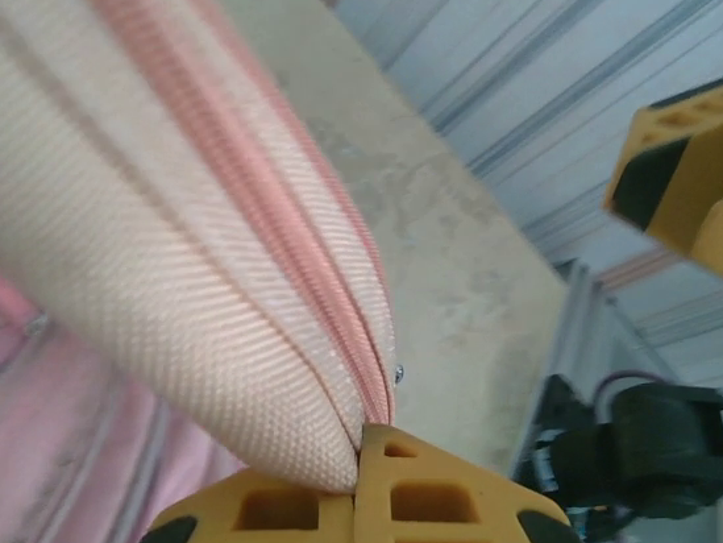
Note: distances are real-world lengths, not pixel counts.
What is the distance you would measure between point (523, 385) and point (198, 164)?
0.494 metres

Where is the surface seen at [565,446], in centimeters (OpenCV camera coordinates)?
(16.9, 14.4, 43.0)

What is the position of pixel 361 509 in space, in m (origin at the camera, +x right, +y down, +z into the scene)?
(0.000, 0.030, 0.065)

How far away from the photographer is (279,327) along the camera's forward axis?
61 mm

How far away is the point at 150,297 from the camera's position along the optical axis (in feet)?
0.167

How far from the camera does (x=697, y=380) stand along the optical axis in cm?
70.8

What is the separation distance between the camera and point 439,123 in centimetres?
66.6

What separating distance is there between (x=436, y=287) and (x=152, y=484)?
326mm

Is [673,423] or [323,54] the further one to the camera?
[323,54]

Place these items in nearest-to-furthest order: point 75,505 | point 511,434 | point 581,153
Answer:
point 75,505 < point 511,434 < point 581,153

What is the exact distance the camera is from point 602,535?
0.438 m

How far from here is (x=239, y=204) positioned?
6.3cm

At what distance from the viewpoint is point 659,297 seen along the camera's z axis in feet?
2.183

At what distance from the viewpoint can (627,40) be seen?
525 mm

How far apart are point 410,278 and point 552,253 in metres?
0.313

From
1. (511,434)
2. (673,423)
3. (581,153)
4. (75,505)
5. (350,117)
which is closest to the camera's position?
(75,505)

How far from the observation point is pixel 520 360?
517 mm

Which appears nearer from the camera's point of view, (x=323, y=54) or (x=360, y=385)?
(x=360, y=385)

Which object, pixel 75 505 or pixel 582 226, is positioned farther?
pixel 582 226

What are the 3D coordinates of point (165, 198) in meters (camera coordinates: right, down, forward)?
(-0.020, -0.008, 0.052)

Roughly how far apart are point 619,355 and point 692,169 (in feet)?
1.842

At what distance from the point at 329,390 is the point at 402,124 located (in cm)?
53.7

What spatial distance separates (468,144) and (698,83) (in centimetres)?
25.1
